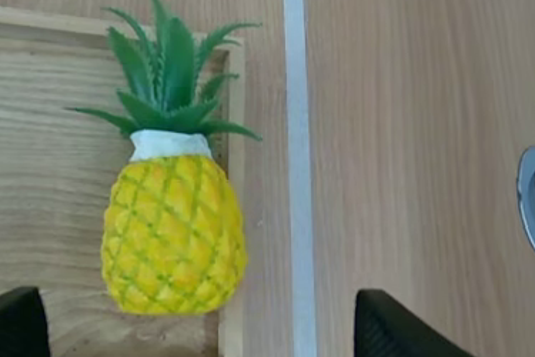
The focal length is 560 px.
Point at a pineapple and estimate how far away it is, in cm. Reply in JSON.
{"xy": [171, 244], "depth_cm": 19.9}
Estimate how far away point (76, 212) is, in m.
0.248
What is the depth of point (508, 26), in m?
0.355
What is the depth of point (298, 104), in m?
0.300
